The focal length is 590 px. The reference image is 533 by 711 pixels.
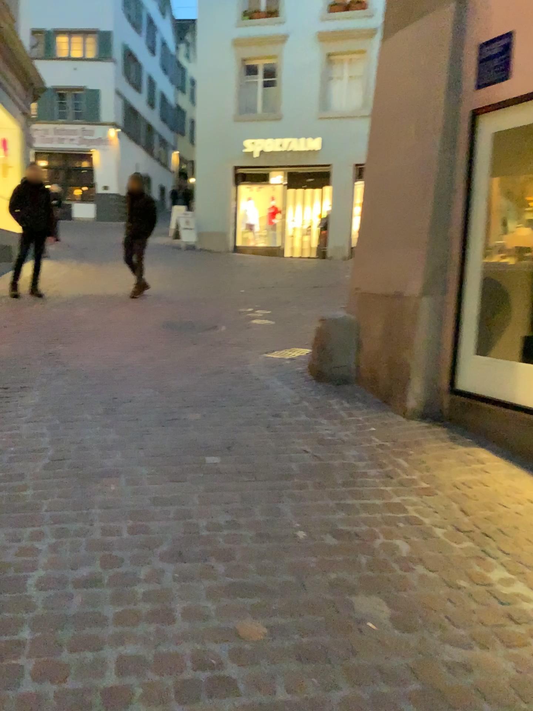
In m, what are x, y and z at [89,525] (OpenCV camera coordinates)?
(-0.69, 0.69, 2.30)

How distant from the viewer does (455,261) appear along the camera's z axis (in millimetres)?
3877

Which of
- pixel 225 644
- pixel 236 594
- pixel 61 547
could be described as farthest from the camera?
pixel 61 547

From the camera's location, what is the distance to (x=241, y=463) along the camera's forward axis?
9.81 ft

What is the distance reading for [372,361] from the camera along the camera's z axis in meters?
4.38

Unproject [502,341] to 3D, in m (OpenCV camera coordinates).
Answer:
(1.61, -0.04, 3.99)

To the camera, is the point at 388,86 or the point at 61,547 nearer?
the point at 61,547

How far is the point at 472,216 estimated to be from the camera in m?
3.83

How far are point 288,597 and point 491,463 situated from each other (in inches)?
68.9

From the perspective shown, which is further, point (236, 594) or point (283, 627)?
point (236, 594)

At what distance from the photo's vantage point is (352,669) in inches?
66.7

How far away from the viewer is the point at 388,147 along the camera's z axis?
4281 millimetres

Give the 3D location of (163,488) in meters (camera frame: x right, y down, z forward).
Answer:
(-0.46, 0.64, 2.65)

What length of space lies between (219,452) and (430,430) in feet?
4.73

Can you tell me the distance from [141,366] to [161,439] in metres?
1.40

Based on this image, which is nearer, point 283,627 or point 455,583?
point 283,627

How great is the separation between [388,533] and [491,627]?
0.59 m

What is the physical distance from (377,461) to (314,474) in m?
0.44

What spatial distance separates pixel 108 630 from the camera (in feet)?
5.71

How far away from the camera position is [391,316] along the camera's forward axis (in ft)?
13.8

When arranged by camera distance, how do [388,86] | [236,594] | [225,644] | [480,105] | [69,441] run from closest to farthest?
[225,644], [236,594], [69,441], [480,105], [388,86]

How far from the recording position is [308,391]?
4242 mm

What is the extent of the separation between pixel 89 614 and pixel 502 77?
141 inches
